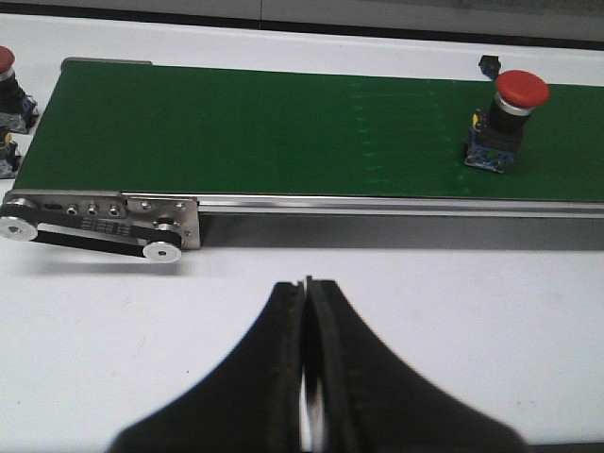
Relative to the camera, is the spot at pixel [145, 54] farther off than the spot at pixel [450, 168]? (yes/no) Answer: Yes
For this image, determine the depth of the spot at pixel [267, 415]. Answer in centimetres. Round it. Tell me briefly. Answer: Somewhere near 6 cm.
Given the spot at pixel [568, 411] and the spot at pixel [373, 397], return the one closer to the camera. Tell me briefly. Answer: The spot at pixel [373, 397], I think.
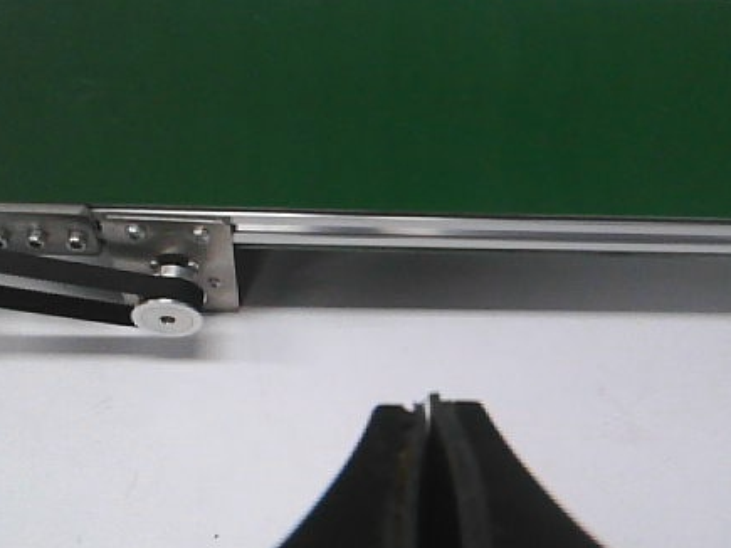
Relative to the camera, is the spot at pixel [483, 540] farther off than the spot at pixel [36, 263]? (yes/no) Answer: No
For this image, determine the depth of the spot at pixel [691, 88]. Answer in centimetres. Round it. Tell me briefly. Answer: Somewhere near 38 cm.
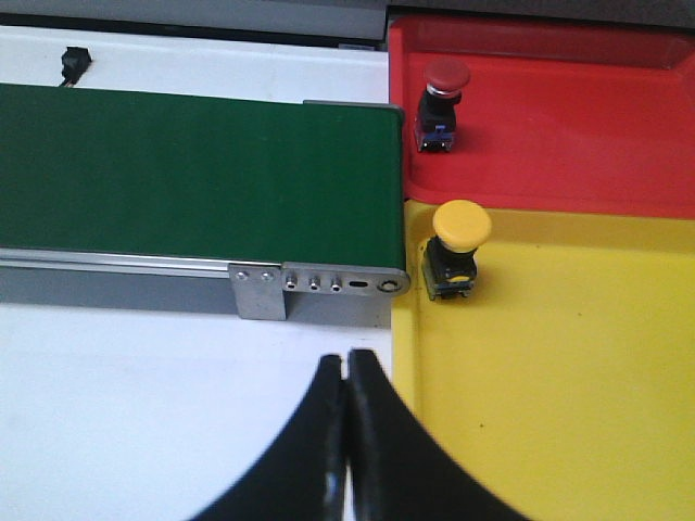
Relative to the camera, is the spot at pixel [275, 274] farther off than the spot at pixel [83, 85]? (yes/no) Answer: No
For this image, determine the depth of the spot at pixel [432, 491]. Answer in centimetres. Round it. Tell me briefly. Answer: Somewhere near 7 cm.
